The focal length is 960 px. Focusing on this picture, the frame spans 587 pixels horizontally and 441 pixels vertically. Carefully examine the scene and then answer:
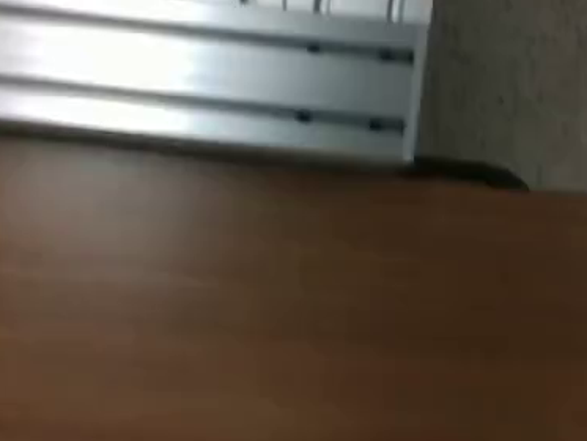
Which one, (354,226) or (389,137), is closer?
(389,137)

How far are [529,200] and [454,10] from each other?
0.837 meters

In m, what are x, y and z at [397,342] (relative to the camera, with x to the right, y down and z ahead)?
(0.048, 0.057, 0.451)

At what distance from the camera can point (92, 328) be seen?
447 millimetres

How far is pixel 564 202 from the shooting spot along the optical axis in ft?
1.496

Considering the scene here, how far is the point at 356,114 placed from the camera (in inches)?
15.16

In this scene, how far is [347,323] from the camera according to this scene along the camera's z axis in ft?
1.479

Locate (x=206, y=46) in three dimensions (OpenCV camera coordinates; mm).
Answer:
(-35, -70, 383)

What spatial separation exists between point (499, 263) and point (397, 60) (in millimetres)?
120

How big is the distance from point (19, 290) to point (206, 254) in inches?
3.43

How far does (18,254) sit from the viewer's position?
446 millimetres

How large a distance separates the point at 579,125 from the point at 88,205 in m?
0.934

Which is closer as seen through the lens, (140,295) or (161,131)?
(161,131)

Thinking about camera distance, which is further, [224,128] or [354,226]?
[354,226]

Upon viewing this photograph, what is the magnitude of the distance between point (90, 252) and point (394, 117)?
0.521 ft

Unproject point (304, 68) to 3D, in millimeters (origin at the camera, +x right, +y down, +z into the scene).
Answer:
(4, -61, 384)

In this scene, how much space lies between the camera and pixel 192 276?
449mm

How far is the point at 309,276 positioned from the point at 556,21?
91.1 cm

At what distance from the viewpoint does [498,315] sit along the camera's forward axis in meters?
0.453

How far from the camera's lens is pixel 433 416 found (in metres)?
0.451

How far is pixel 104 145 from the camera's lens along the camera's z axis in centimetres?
44.9
